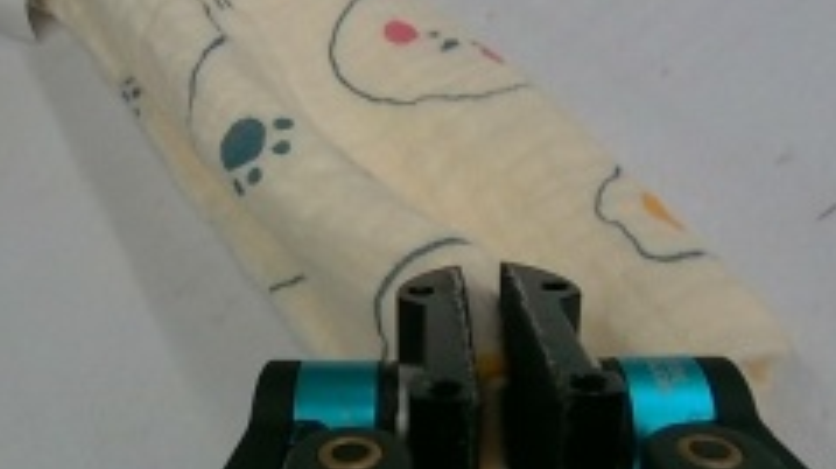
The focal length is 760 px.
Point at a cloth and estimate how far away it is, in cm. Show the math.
Pixel: (379, 162)
Opposite edges: (257, 281), (479, 38)
Apparent size = √((479 - 257)² + (281 - 38)²) = 329 px
Actual size ≈ 7.8 cm
Distance from the camera = focal length × actual size / apparent size = 760 × 7.8 / 329 = 18.0 cm
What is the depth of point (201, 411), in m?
0.15
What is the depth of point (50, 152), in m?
0.22
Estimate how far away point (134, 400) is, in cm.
16.2
